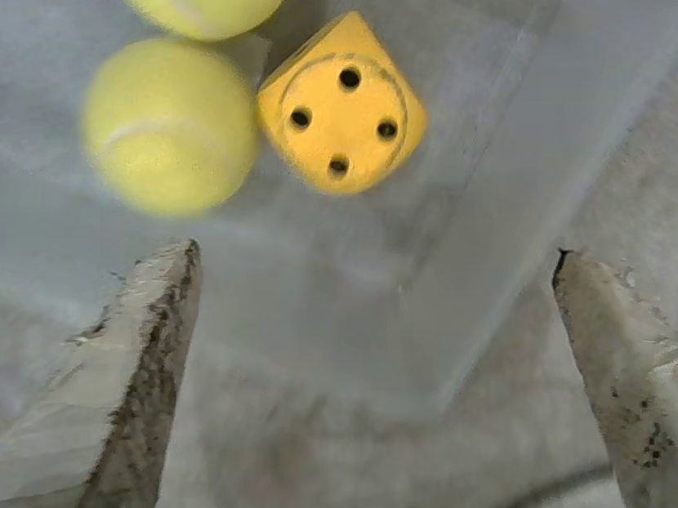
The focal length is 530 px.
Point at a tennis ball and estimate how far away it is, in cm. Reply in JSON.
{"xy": [169, 127], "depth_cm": 19.0}
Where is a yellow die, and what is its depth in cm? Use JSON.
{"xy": [342, 107], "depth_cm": 18.9}
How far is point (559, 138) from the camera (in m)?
0.245
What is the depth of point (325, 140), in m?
0.195
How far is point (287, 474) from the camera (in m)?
0.364
